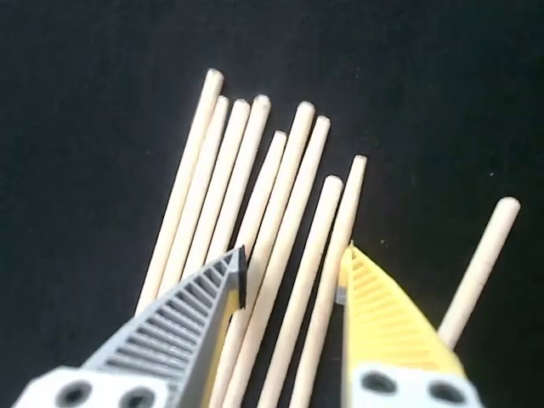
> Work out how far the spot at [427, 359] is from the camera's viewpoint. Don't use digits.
eight centimetres
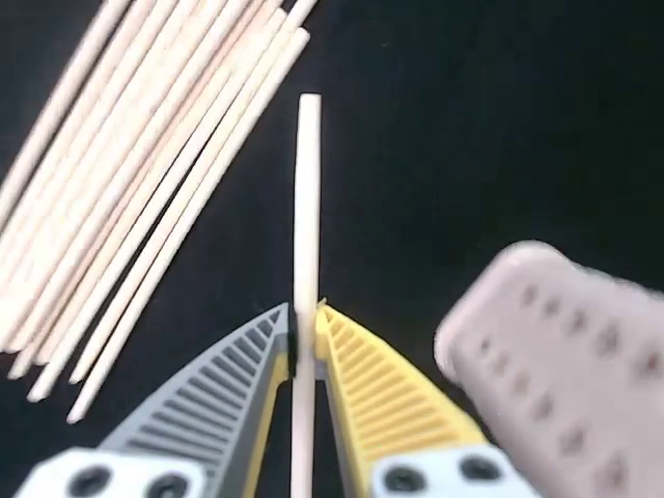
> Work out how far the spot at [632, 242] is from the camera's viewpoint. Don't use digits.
twenty-one centimetres
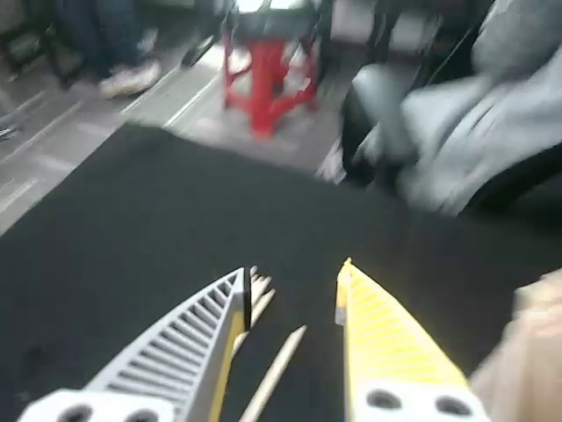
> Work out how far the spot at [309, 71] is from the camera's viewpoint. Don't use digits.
one hundred sixty centimetres
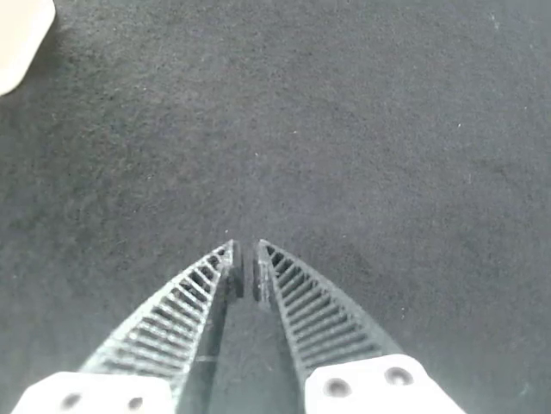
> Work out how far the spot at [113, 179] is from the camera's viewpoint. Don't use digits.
eighteen centimetres
